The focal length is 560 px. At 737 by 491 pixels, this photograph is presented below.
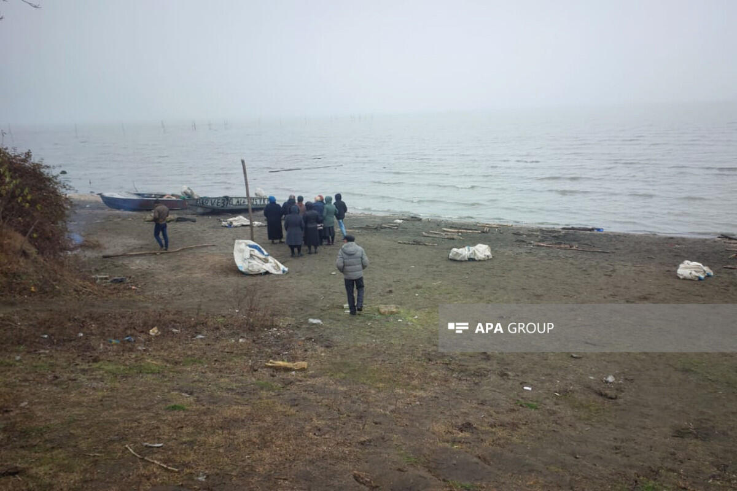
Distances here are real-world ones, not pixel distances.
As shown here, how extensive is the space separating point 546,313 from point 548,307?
441 millimetres

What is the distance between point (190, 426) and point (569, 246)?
52.2 feet

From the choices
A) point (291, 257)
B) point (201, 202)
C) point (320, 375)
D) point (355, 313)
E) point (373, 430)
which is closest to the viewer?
point (373, 430)

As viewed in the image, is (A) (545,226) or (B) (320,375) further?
(A) (545,226)

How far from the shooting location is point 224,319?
987 centimetres

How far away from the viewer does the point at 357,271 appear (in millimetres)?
10406

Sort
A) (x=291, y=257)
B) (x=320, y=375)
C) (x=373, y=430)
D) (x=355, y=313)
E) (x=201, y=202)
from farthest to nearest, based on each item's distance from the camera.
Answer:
(x=201, y=202) > (x=291, y=257) > (x=355, y=313) > (x=320, y=375) > (x=373, y=430)

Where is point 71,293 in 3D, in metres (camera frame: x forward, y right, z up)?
(10.46, -5.60, -0.91)

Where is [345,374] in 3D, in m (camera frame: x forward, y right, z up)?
(7.70, -0.32, -1.79)

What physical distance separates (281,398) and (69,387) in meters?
2.47

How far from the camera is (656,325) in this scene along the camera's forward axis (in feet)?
33.9

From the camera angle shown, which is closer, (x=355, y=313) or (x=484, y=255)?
(x=355, y=313)

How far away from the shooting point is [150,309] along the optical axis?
33.3ft

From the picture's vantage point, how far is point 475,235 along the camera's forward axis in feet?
68.7

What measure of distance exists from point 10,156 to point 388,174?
40663 millimetres

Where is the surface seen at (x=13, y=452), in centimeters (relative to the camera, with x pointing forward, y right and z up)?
(484, -310, -180)

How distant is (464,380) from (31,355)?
5864 mm

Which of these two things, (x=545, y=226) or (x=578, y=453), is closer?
(x=578, y=453)

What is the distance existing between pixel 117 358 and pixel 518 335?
6531mm

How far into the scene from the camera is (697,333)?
9938mm

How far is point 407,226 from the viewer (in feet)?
79.9

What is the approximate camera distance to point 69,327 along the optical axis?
8414 mm

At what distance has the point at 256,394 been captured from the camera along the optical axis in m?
6.72
